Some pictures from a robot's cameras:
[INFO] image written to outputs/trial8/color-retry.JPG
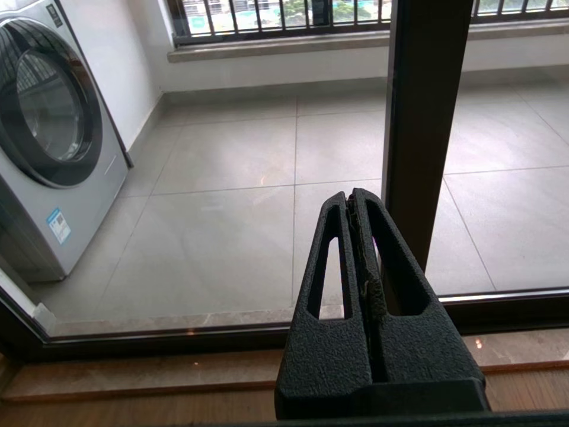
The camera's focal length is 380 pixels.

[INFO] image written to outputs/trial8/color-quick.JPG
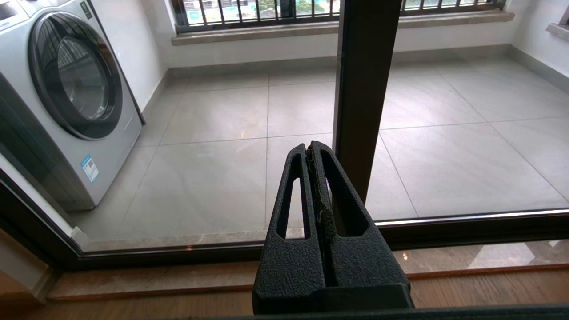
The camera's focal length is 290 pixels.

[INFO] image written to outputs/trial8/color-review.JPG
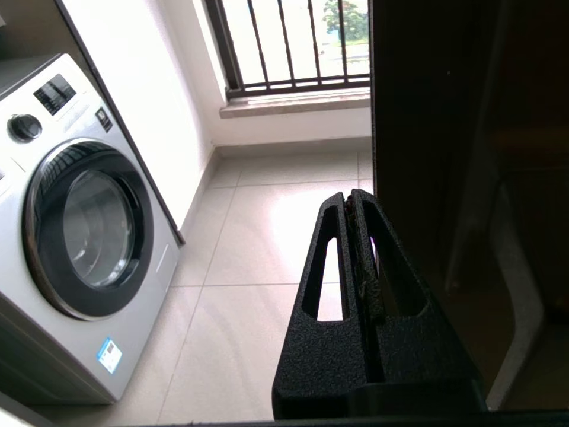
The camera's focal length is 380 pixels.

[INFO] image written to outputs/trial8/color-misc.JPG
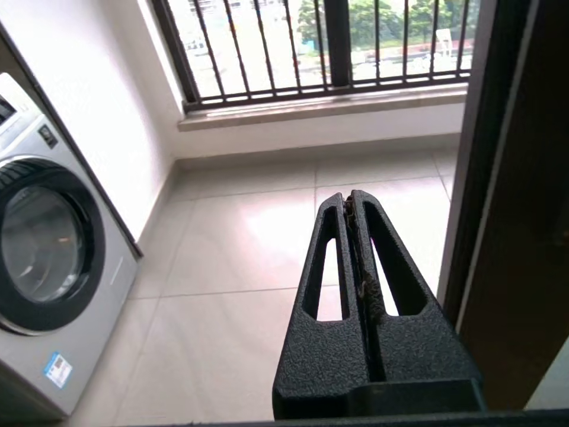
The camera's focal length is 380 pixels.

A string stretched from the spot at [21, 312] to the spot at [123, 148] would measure 2.8 feet.
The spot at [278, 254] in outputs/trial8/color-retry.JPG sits 4.4 feet from the camera.
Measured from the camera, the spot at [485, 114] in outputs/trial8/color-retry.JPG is 5.8 feet away.
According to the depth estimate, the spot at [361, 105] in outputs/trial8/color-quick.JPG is 1.9 feet from the camera.
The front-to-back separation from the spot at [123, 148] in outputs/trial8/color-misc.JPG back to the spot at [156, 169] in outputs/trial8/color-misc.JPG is 0.9 feet.
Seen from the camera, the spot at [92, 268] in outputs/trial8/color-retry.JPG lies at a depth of 4.6 feet.
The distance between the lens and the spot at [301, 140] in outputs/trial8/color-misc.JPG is 6.5 feet.
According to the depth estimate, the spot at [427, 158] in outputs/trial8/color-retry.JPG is 2.0 feet from the camera.
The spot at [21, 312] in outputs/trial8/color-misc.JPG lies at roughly 3.5 feet from the camera.
